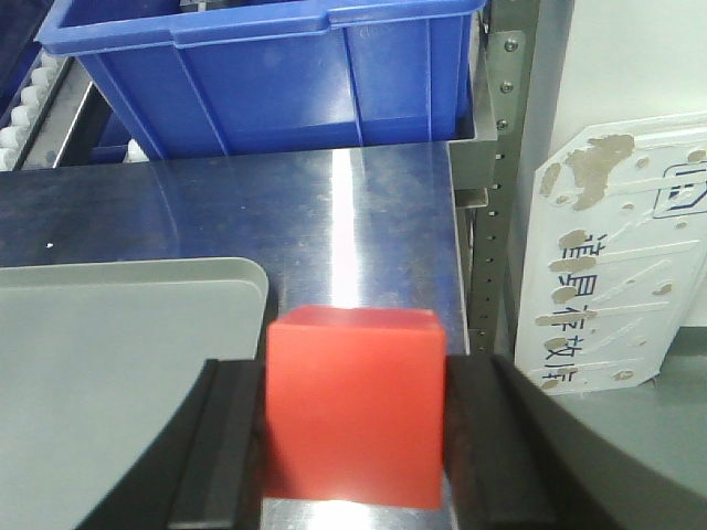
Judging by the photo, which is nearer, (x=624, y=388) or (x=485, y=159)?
(x=485, y=159)

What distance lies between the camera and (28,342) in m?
0.41

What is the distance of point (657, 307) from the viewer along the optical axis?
986 mm

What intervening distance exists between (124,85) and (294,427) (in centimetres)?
44.2

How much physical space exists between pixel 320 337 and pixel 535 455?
0.133 ft

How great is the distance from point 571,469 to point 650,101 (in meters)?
0.76

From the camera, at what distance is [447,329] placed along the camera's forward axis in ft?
1.19

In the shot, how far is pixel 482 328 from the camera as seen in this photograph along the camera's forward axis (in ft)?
3.19

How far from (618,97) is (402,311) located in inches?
27.81

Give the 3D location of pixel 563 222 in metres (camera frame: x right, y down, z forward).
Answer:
(0.320, -0.034, 0.831)

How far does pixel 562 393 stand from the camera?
1184mm

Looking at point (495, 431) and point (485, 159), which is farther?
point (485, 159)

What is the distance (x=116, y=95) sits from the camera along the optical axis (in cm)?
47.6

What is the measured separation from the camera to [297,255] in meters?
0.43

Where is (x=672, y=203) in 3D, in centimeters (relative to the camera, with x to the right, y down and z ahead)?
(47.1, -6.1, 81.4)

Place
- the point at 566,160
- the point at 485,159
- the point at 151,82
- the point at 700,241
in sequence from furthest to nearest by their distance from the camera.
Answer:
the point at 700,241 → the point at 566,160 → the point at 485,159 → the point at 151,82

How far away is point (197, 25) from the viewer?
0.41 m

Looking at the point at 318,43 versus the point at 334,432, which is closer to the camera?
the point at 334,432

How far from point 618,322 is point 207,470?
1.07 meters

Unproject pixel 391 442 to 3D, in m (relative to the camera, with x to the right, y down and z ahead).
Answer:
(0.007, 0.037, 0.103)

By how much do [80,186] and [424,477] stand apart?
51.5 cm

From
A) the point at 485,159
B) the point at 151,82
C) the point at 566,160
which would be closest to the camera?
the point at 151,82

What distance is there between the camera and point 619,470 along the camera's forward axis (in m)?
0.07
